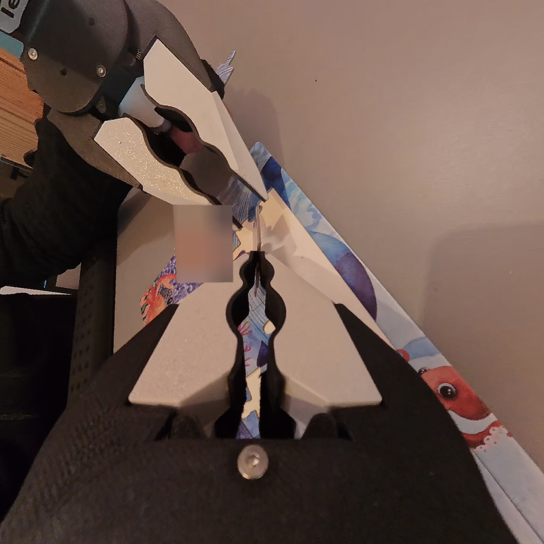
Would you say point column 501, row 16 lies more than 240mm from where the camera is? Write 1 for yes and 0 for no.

0

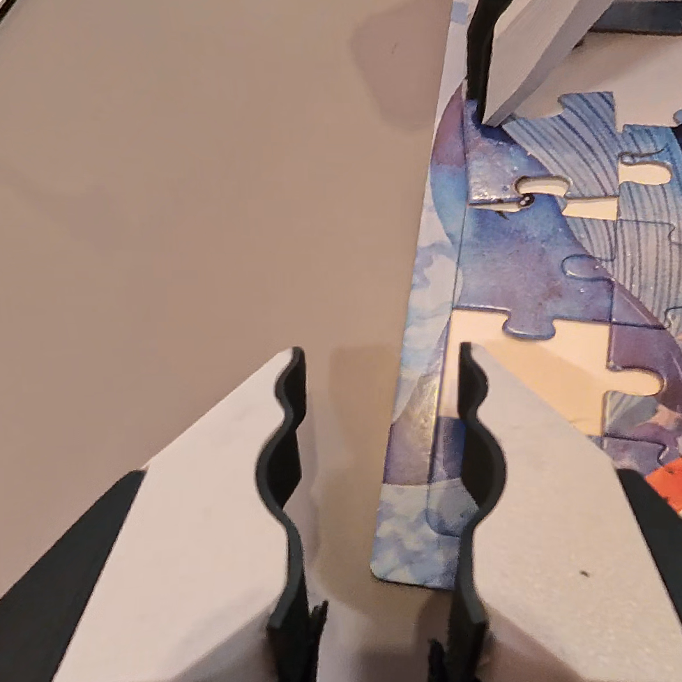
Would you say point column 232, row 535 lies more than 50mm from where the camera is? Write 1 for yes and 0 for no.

1

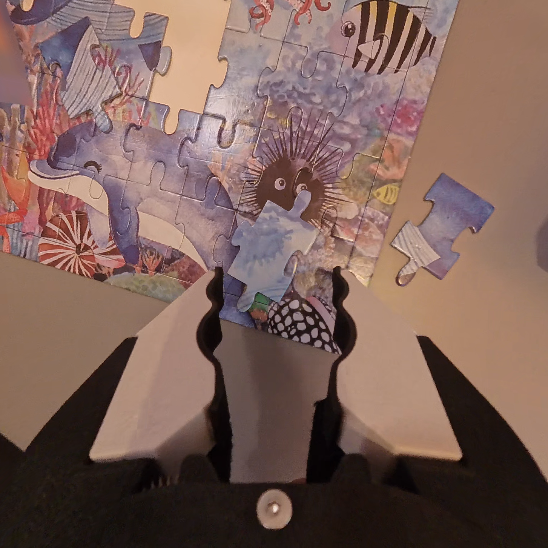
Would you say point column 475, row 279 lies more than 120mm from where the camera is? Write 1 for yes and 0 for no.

1

